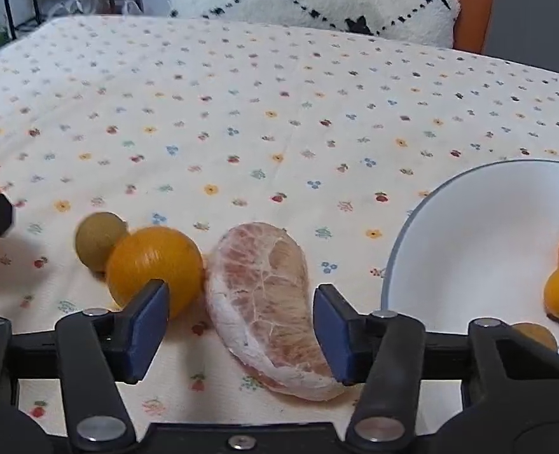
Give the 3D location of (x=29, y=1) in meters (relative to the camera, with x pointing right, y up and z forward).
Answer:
(-1.119, 0.999, 1.745)

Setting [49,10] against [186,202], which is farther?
[49,10]

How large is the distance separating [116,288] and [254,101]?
196 mm

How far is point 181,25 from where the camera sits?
0.45 meters

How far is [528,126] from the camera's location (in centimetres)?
31.9

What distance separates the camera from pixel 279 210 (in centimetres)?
24.1

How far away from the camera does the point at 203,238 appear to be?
22.6 centimetres

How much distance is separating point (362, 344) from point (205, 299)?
0.10 meters

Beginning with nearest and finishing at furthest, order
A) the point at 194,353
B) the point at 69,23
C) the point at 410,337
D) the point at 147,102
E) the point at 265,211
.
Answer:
1. the point at 410,337
2. the point at 194,353
3. the point at 265,211
4. the point at 147,102
5. the point at 69,23

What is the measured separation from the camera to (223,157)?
10.84 inches

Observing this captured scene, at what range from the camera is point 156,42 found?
41.4 cm

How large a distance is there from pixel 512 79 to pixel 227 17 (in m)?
0.46

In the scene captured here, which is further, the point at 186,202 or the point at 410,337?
the point at 186,202

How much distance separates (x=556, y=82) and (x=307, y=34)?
0.25 meters

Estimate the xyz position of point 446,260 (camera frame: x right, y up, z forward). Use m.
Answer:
(0.069, -0.015, 0.189)

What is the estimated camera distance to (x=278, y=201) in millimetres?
246

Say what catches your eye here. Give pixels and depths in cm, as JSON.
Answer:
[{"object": "white ceramic plate", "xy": [470, 217], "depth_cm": 20.0}, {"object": "soft peeled pomelo segment", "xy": [271, 309], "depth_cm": 17.8}]

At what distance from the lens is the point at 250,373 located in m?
0.17
